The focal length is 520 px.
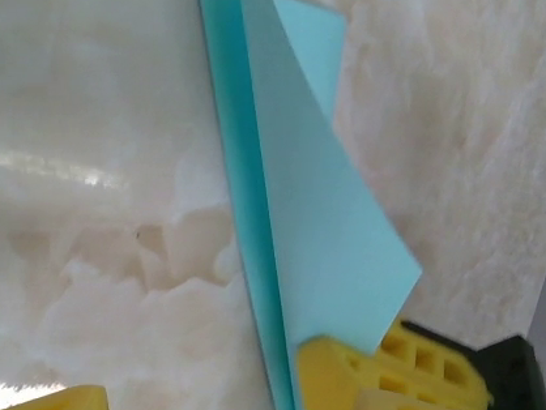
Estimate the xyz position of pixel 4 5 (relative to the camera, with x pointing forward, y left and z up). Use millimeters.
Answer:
(103, 56, 41)

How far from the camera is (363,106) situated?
223mm

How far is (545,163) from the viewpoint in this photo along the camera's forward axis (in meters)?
0.494

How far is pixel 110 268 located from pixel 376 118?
14.3cm

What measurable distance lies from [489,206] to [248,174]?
27.7cm

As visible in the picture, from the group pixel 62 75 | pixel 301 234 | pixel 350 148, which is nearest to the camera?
pixel 62 75

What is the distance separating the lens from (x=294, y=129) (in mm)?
136

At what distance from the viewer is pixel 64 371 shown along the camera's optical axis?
0.437 ft

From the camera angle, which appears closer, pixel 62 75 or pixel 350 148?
pixel 62 75

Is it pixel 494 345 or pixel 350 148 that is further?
pixel 350 148

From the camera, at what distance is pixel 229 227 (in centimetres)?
17.2

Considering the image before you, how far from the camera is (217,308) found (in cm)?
17.7

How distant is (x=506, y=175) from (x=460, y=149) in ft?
0.354

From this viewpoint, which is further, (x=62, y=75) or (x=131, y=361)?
(x=131, y=361)

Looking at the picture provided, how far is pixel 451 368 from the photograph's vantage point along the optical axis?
0.589 ft

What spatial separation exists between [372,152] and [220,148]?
0.325 feet

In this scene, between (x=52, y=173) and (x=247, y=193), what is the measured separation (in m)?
0.071

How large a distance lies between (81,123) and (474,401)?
148mm

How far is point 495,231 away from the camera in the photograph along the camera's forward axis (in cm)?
42.1

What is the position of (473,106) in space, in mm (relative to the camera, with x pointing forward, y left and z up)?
(323, -120, 59)

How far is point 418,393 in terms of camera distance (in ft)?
0.535

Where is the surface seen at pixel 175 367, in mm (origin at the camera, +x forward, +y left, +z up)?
(167, 32, -54)

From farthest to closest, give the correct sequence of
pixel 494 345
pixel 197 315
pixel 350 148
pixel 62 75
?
pixel 350 148
pixel 494 345
pixel 197 315
pixel 62 75
